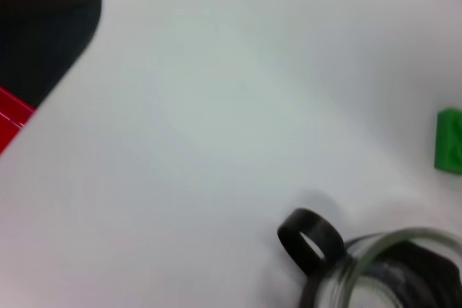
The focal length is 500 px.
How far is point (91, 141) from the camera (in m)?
0.223
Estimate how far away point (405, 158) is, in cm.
25.7
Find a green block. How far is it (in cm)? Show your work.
Pixel: (451, 157)
Edges: (452, 108), (452, 172)
Span in the image = 172 - 108 = 64 px
True span ≈ 3.4 cm
Depth = focal length · true span / span in the image = 500 · 3.4 / 64 = 26.6 cm
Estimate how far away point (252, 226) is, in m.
0.227
